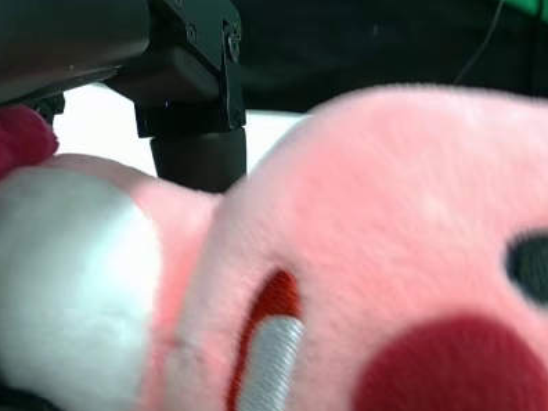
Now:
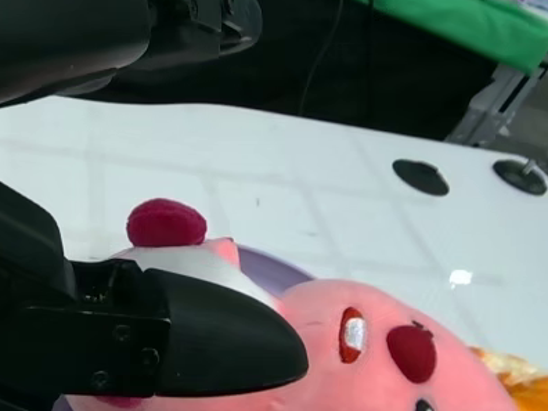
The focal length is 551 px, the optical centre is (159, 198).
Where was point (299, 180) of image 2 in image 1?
hidden
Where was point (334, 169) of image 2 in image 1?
hidden
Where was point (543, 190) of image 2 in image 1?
out of view
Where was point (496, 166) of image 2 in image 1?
out of view
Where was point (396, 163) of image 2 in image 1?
hidden
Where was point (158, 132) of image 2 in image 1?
hidden
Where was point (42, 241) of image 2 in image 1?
on the gripper
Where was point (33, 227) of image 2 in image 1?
on the gripper
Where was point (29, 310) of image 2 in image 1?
on the gripper
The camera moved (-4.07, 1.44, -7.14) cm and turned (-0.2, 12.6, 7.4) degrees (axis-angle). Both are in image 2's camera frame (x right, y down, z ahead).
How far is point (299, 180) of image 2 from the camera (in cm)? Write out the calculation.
In image 1: hidden, so can't triangulate
Estimated depth: about 48.6 cm
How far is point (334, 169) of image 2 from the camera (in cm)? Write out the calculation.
In image 1: hidden, so can't triangulate
Estimated depth: about 51.6 cm
